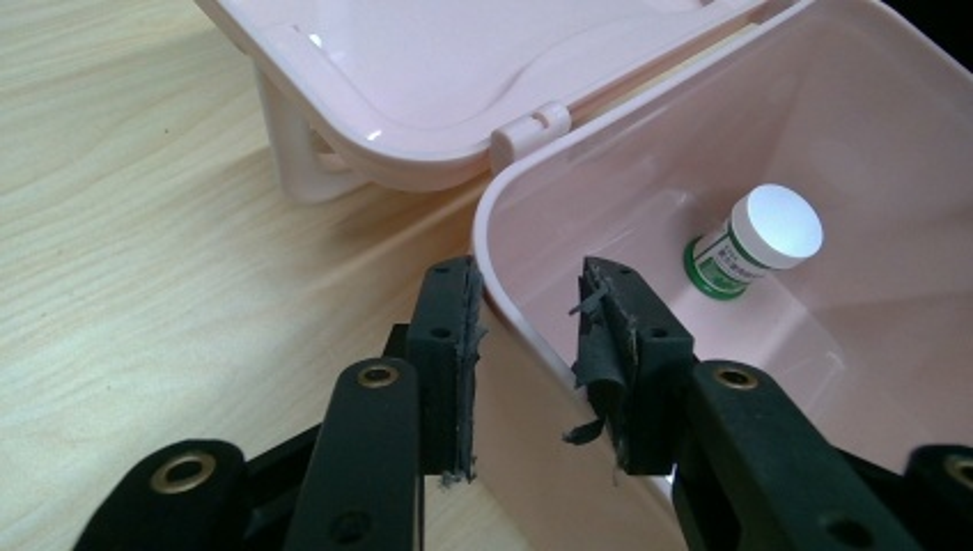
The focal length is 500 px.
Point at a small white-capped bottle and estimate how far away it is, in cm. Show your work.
Position in the image: (767, 237)
Endpoints: (733, 212), (768, 271)
Span in pixels = √((768 - 733)² + (271 - 212)²) = 69 px
True span ≈ 3.2 cm
Depth = focal length × true span / span in pixels = 500 × 3.2 / 69 = 23.2 cm
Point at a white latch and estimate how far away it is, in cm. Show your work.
Position in the image: (517, 138)
Endpoints: (491, 154), (567, 111)
Span in pixels = √((567 - 491)² + (154 - 111)²) = 87 px
True span ≈ 1.8 cm
Depth = focal length × true span / span in pixels = 500 × 1.8 / 87 = 10.3 cm
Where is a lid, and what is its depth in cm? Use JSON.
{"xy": [407, 74], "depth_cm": 16.3}
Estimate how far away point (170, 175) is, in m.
0.228
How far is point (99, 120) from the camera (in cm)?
23.1
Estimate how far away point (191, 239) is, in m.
0.217
